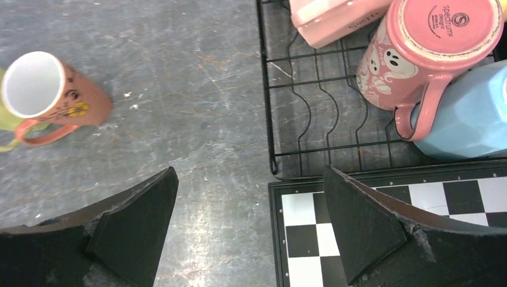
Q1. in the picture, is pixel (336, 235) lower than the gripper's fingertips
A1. Yes.

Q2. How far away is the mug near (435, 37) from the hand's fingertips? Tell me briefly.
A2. I estimate 189 millimeters.

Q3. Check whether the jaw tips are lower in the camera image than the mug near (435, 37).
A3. Yes.

